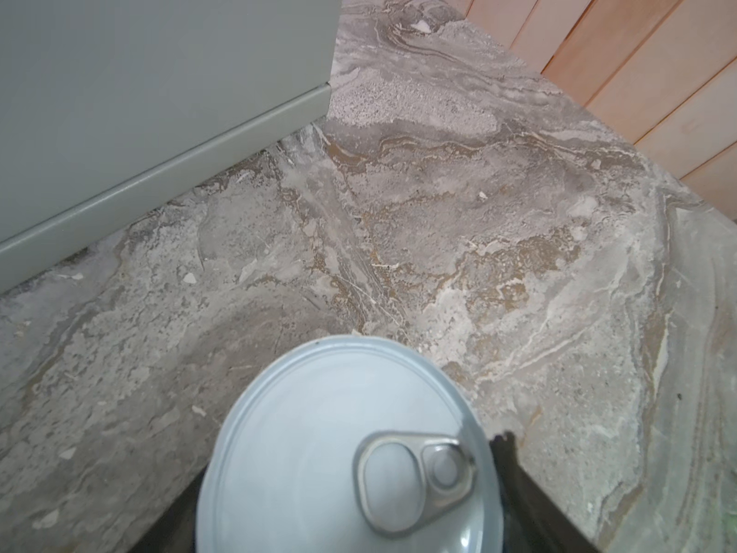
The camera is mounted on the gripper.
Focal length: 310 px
<question>If you stretched a string from the point at (x=505, y=338) straight to the point at (x=723, y=425), how long would it be? Answer in millimeters.</question>
<answer>154 millimeters</answer>
<question>If you stretched a string from the point at (x=519, y=104) straight to the point at (x=299, y=131), how long would it be? Answer in millimeters.</question>
<answer>215 millimeters</answer>
<question>If you stretched a string from the point at (x=243, y=168) straight to the point at (x=308, y=76), how long would it be? Answer in millimeters.</question>
<answer>64 millimeters</answer>
<question>how far away is the point at (x=243, y=168) from the camera in this shot
Answer in millimeters.</question>
<answer>185 millimeters</answer>
<question>Is the point at (x=519, y=104) less than 200 millimeters out from the lens?</question>
<answer>no</answer>
